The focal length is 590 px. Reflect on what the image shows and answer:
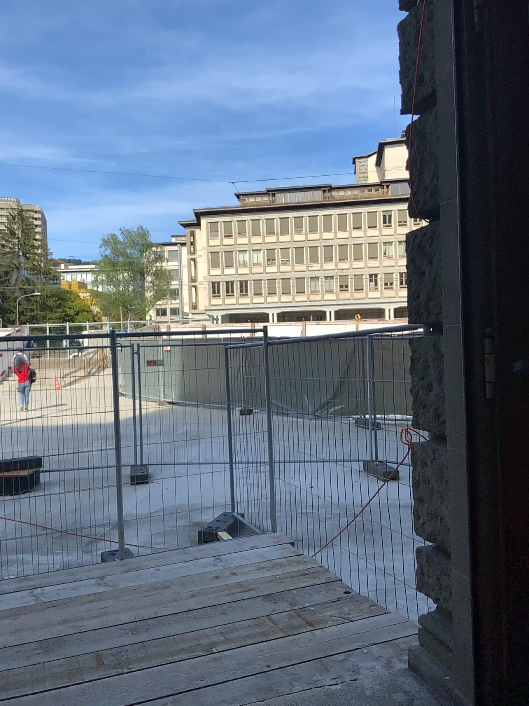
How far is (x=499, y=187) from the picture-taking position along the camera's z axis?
6.22ft

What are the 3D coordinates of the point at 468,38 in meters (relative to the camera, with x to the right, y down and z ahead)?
(0.68, -1.02, 1.96)

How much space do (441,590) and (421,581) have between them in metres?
0.27

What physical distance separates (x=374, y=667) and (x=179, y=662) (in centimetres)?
97

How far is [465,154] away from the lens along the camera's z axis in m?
1.99

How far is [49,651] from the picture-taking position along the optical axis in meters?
3.12

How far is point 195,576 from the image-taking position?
161 inches

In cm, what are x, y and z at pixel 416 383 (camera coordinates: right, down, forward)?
(74, 18, 285)

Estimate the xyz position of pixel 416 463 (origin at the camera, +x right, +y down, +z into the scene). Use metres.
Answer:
(0.74, 0.57, 2.86)

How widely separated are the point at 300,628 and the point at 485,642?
151 cm

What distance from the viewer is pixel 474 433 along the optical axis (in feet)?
6.56

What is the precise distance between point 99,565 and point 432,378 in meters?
3.06

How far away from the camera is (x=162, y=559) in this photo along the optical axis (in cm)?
454

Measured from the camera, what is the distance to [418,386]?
282 cm

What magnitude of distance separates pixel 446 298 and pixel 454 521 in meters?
0.93

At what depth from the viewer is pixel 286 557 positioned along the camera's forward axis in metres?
4.40

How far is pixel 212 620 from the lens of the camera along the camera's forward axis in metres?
3.39
